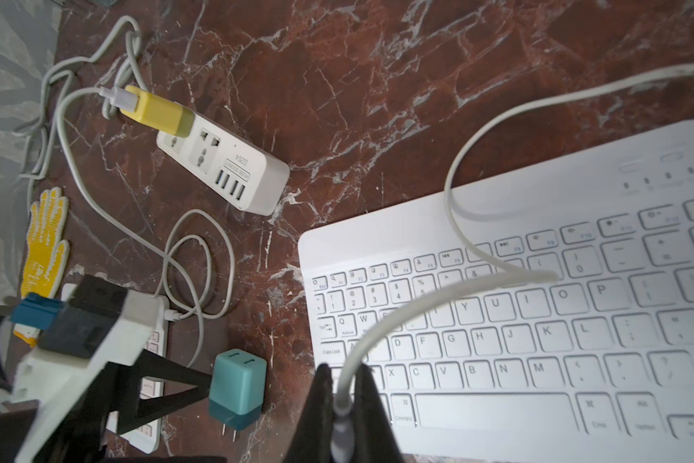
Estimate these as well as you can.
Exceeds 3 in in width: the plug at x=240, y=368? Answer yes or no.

no

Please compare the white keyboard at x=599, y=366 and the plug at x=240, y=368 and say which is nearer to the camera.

the white keyboard

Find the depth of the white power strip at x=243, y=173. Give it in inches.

9.4 in

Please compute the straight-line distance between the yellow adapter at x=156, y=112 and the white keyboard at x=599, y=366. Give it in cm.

35.0 cm

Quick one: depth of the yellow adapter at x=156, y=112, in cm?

24.8 cm

